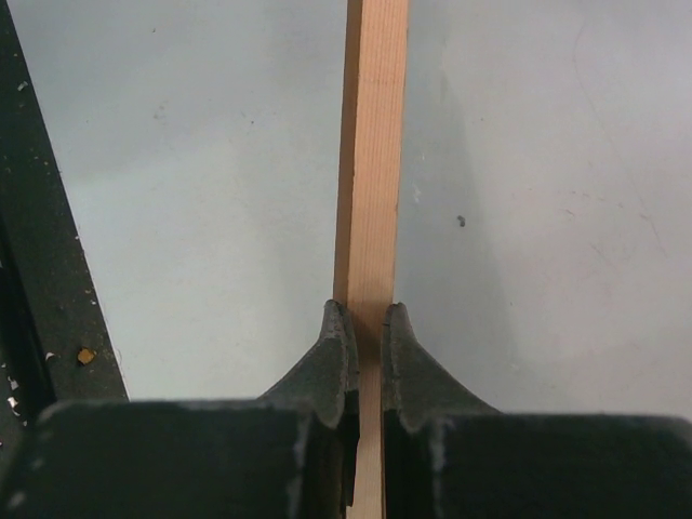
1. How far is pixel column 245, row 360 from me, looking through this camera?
20.9 centimeters
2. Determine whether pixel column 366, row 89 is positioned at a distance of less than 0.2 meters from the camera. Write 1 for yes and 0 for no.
1
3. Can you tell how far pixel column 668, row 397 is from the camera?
26.1 centimeters
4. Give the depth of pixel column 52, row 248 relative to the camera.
21.0 centimeters
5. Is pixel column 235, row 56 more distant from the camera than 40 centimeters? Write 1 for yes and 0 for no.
0
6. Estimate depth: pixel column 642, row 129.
30.1 centimeters
